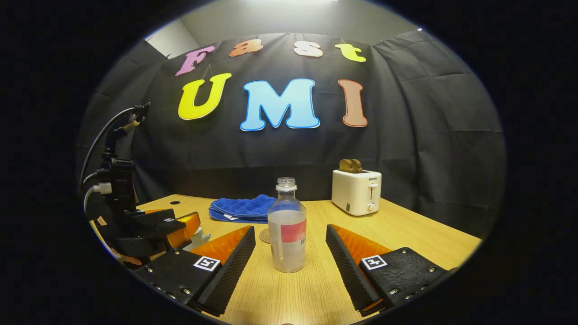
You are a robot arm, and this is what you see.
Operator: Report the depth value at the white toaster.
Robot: 41.5 cm
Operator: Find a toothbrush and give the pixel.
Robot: not visible
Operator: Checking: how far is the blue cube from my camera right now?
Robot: blue cube not found
